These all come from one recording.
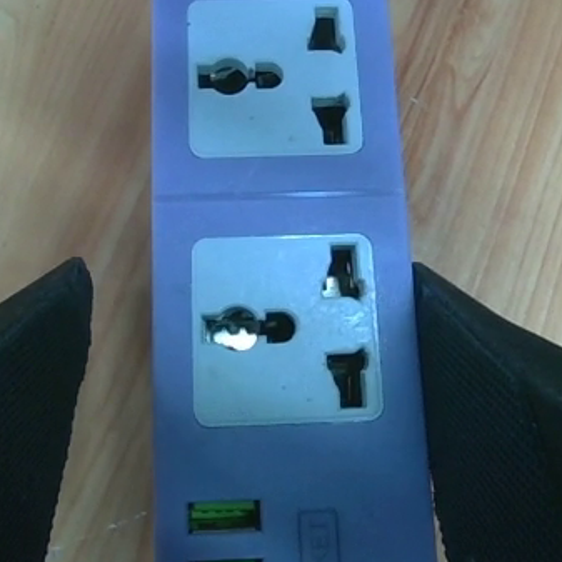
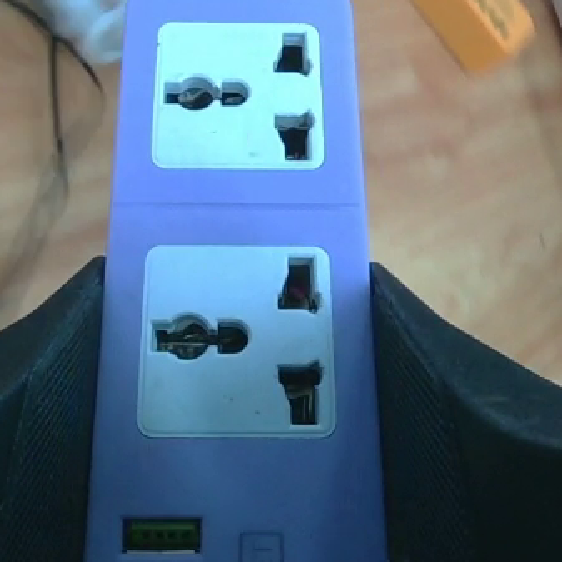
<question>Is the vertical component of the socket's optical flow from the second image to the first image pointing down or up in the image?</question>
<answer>down</answer>
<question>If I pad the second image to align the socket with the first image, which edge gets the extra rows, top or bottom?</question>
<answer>top</answer>
